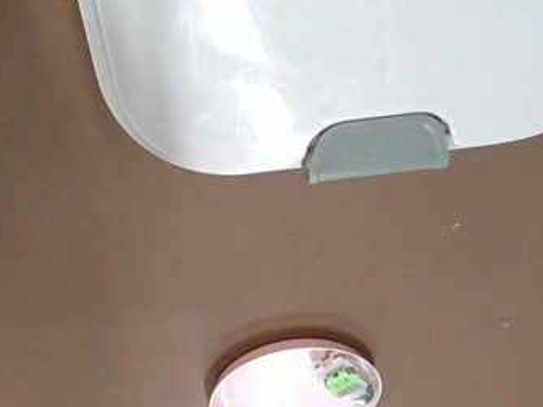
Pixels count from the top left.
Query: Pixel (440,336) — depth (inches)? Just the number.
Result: 25.6
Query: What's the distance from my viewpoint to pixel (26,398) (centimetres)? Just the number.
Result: 61.6
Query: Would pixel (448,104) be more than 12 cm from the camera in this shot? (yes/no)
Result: yes
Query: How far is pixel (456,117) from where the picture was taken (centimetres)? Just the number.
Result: 29.0
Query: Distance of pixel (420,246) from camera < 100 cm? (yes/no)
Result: yes
